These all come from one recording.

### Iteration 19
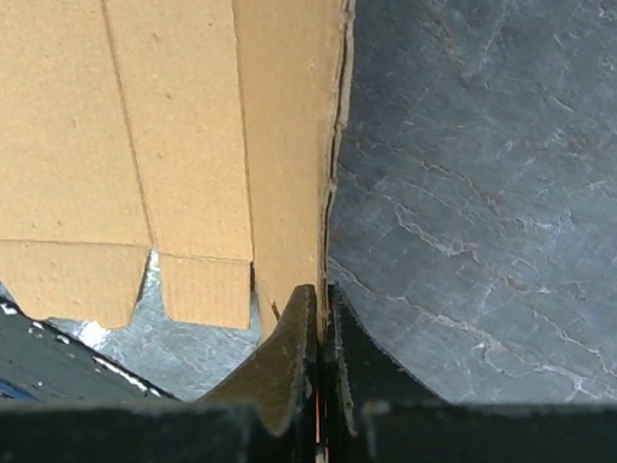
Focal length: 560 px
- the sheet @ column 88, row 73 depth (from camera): 23 cm.
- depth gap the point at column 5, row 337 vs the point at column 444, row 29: 11 cm.

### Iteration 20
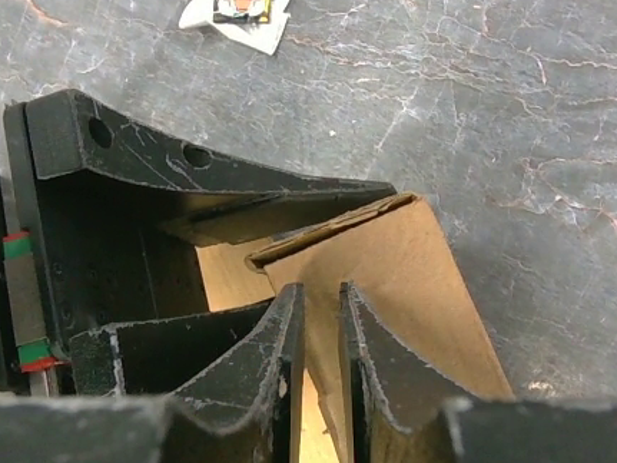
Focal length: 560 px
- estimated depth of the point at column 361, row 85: 25 cm.
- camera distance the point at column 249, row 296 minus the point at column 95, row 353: 14 cm.
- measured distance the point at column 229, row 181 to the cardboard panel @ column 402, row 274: 6 cm.
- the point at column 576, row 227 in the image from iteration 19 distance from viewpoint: 25 cm.

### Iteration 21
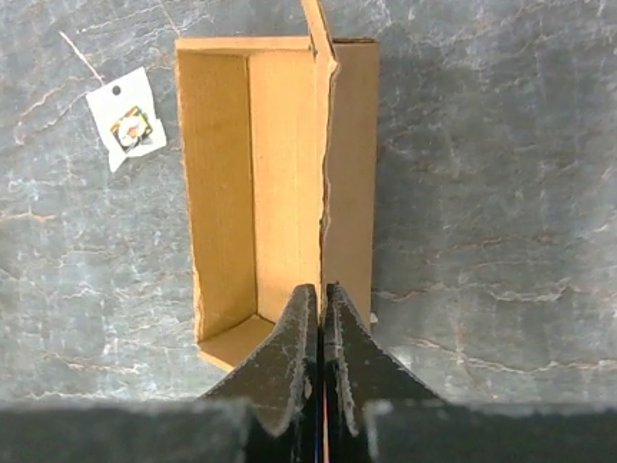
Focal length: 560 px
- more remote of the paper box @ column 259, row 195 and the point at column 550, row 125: The paper box @ column 259, row 195.
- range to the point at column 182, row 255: 41 cm.
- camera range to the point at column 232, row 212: 33 cm.
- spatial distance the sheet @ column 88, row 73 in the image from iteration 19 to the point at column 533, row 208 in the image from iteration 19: 20 cm.
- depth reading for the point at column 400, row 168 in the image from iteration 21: 33 cm.
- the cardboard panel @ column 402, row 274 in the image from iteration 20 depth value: 15 cm.
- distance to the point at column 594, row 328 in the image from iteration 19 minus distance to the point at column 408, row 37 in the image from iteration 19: 7 cm.
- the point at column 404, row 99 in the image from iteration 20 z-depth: 25 cm.
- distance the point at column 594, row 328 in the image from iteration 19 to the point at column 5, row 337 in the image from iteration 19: 31 cm.
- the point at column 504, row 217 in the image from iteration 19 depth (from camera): 25 cm.
